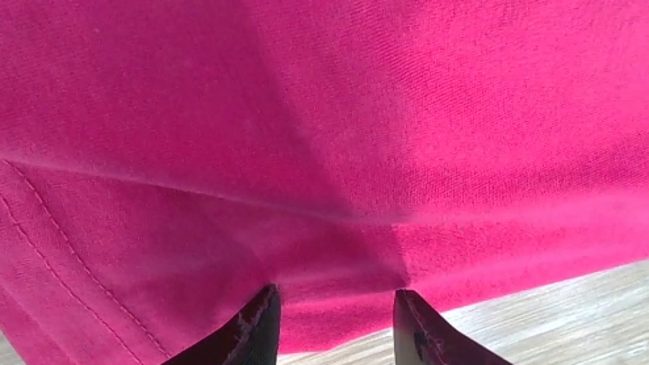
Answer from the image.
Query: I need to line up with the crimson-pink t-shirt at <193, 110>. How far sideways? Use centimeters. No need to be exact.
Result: 3 cm to the left, approximately.
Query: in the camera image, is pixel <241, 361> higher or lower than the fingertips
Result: In the camera image, pixel <241, 361> appears lower than the fingertips.
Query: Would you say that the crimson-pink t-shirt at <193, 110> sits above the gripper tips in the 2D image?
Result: Yes.
